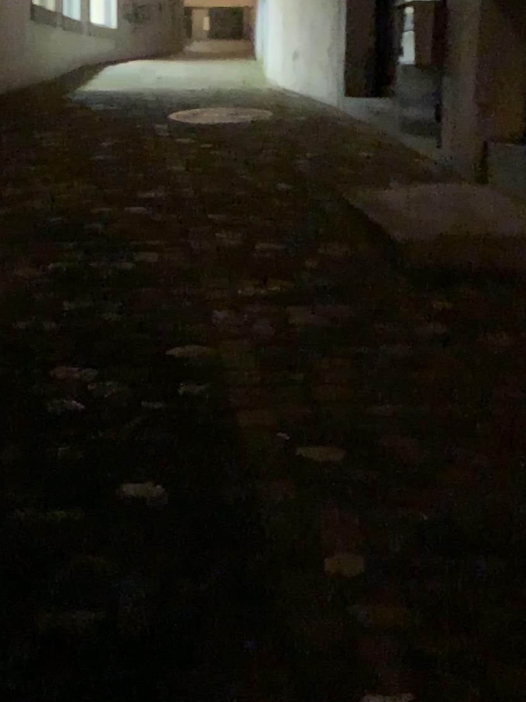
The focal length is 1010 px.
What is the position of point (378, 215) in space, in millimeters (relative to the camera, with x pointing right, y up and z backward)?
(440, 515, -3822)

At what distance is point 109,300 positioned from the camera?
119 inches

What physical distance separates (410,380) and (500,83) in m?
2.31

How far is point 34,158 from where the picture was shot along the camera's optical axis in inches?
190

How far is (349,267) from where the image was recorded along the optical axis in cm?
335

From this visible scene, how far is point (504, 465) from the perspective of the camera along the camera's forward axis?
7.44 ft

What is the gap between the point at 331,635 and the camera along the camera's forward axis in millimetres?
1725

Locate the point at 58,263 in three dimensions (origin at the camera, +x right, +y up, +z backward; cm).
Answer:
(-68, 29, -333)

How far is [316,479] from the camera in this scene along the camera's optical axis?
2.19 metres

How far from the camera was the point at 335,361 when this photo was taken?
2695 millimetres

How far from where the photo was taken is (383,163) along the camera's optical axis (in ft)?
16.1

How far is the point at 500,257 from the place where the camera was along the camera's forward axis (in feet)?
10.7

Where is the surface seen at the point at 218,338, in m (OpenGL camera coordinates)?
(-0.13, 0.04, -2.81)
